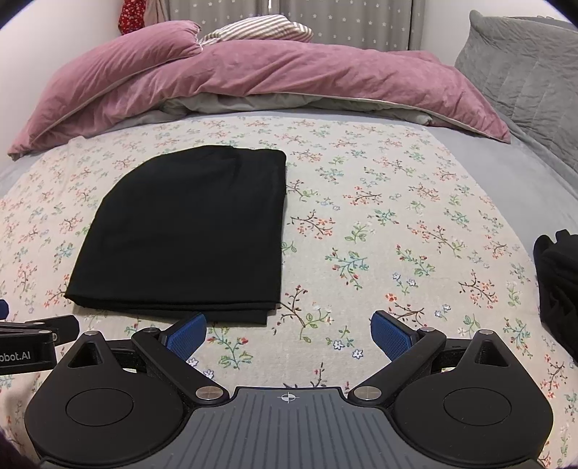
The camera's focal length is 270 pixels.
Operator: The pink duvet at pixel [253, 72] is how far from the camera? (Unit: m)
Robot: 0.587 m.
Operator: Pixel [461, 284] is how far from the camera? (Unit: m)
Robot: 0.245 m.
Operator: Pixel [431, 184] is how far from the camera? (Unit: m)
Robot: 0.401 m.
